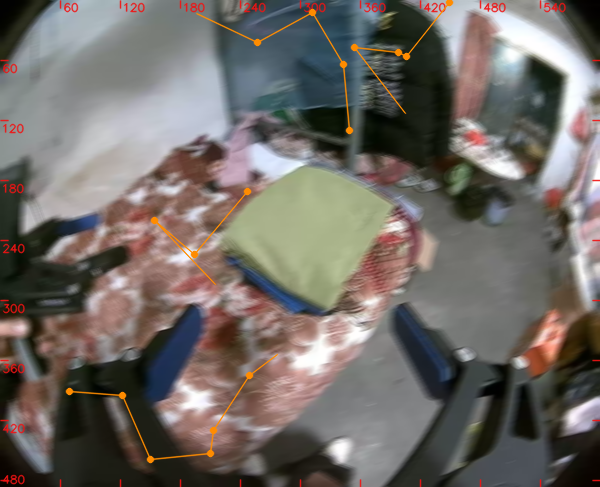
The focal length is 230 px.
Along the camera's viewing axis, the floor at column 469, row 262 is 1.336 meters out.
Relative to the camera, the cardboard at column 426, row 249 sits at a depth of 1.214 meters.
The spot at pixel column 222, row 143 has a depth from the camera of 1.128 meters.
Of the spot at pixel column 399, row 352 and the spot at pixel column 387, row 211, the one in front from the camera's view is the spot at pixel column 387, row 211.
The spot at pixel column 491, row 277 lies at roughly 1.233 meters from the camera.
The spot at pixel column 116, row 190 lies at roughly 0.913 meters from the camera.
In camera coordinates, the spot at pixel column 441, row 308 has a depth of 1.135 meters.
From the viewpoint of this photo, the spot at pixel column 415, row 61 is 0.512 meters away.
